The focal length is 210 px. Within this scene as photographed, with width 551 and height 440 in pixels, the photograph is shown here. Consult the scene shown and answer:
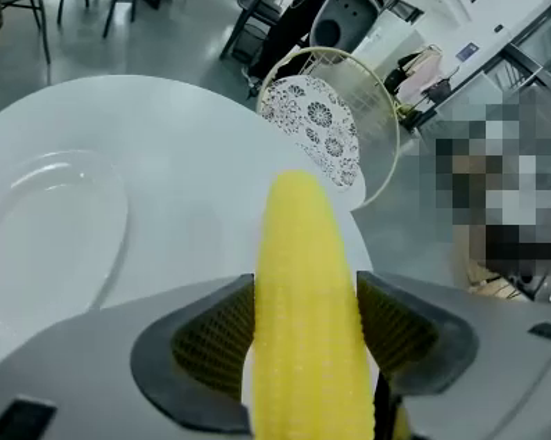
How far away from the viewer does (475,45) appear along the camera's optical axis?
1.969 m

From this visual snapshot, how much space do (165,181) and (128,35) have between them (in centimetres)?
169.1

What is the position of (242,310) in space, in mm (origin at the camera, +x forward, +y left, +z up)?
(93, 15, -40)

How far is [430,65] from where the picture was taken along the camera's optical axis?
2524mm

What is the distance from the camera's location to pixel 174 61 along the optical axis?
1.113 metres

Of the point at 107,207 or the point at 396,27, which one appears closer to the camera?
the point at 107,207

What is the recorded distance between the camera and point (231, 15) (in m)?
1.698

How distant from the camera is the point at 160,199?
0.191 meters

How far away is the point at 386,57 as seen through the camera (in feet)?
10.497

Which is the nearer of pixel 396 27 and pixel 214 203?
pixel 214 203

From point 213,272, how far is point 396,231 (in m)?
1.902

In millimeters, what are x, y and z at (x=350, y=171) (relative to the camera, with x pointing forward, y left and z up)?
(673, -256, 161)

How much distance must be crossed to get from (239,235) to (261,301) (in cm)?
12.3

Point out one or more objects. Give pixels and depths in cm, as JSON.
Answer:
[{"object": "corn cob", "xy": [304, 314], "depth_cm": 9.3}, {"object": "white round table", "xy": [203, 146], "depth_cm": 23.5}]

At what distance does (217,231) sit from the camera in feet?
0.690

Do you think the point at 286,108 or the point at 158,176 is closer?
the point at 158,176

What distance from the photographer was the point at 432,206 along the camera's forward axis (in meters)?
2.300

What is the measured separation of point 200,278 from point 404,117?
416.7cm
